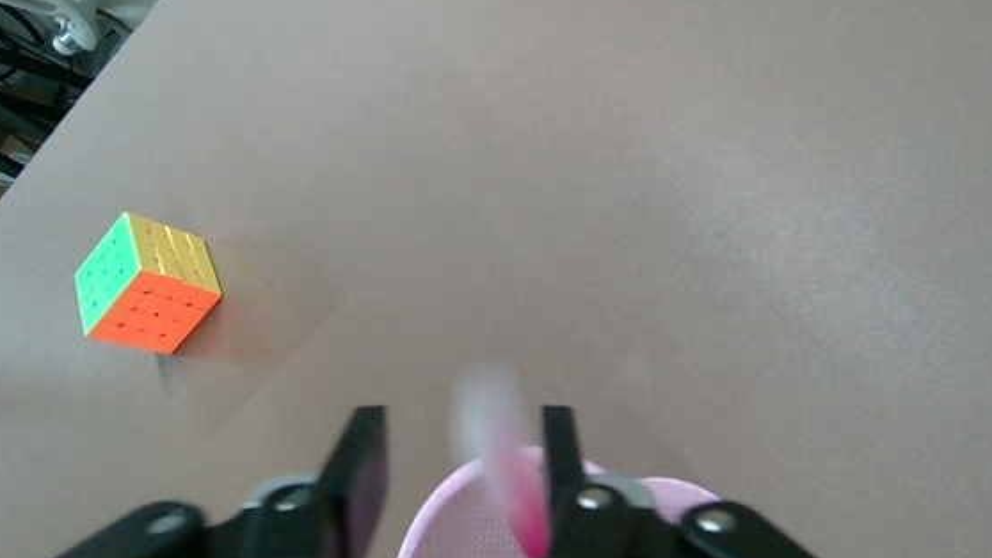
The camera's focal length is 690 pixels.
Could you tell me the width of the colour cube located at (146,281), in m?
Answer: about 0.085 m
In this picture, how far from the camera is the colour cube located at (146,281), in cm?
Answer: about 41.5 cm
